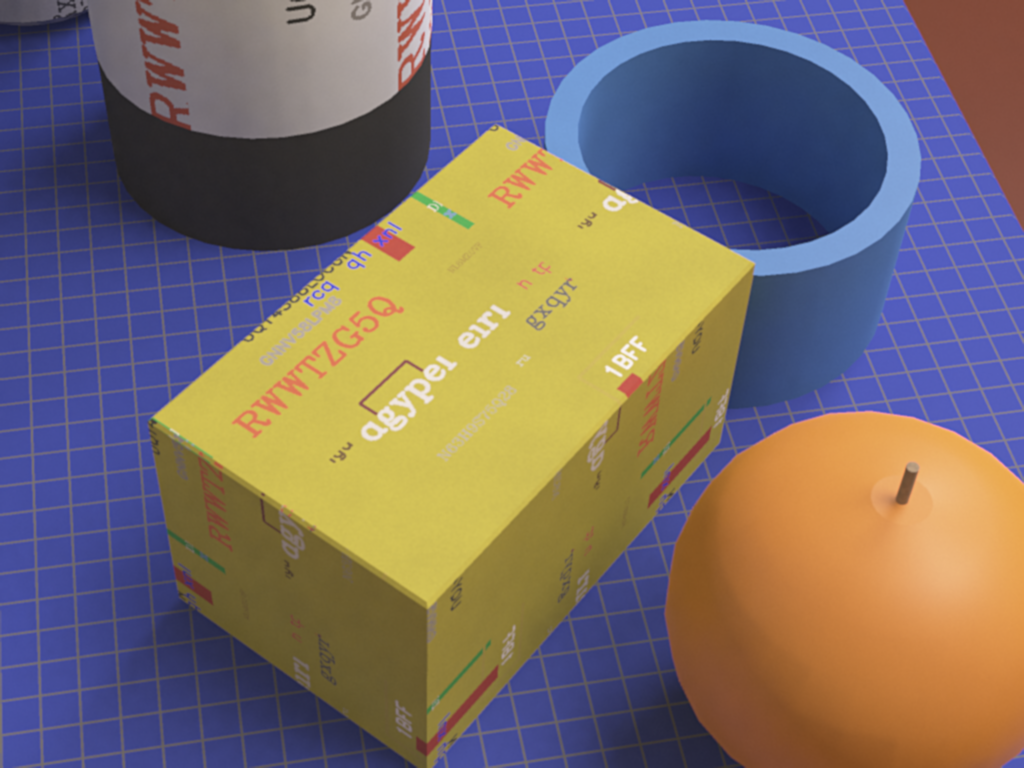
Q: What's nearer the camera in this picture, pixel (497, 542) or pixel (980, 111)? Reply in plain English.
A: Between pixel (980, 111) and pixel (497, 542), the nearer to the camera turns out to be pixel (497, 542).
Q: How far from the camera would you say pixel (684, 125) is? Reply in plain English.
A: The distance between the lens and pixel (684, 125) is 49.3 cm.
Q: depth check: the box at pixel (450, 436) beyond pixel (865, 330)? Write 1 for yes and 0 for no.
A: 0
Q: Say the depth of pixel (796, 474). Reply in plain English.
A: The camera is separated from pixel (796, 474) by 35.2 cm.
